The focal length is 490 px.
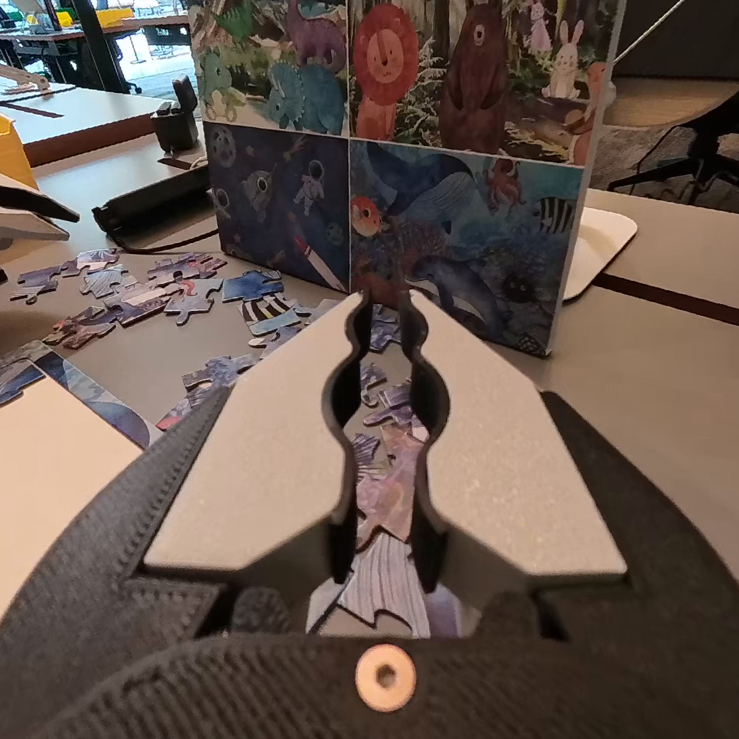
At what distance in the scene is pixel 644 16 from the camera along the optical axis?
219mm

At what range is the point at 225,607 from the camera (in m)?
0.064

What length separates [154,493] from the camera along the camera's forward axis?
76 mm

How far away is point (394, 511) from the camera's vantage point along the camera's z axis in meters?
0.225

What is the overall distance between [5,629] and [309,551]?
1.40 inches

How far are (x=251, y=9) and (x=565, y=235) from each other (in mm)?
253

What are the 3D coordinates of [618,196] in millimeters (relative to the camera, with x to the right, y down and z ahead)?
(244, -170, 462)

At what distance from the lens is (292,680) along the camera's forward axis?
5.2cm

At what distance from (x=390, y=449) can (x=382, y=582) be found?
6.7cm

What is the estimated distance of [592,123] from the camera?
220 mm

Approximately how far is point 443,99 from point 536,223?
8.5 centimetres

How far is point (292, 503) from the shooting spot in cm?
7.4

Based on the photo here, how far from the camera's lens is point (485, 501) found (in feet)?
0.241

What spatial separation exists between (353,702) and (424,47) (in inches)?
11.45

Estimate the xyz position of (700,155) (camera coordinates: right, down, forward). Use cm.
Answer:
(125.6, -81.5, 176.8)

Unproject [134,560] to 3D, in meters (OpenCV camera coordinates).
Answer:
(-0.031, 0.025, 0.068)

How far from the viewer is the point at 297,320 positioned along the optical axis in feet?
1.145
